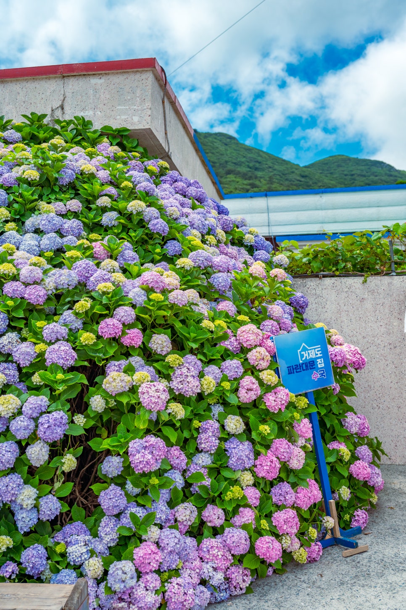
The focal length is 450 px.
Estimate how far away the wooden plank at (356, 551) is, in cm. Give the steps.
Opposite edges: (342, 554), (368, 547)
Physical size ≈ 13.0 cm
Size in the image = √((368 − 342)² + (554 − 547)²) = 27 px
Depth = focal length × physical size ÷ size in the image = 450 × 13.0 ÷ 27 = 216.7 cm
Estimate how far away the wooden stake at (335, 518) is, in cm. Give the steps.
Opposite edges: (331, 499), (337, 537)
Physical size ≈ 19.3 cm
Size in the image = √((337 − 331)² + (537 − 499)²) = 38 px
Depth = focal length × physical size ÷ size in the image = 450 × 19.3 ÷ 38 = 228.6 cm
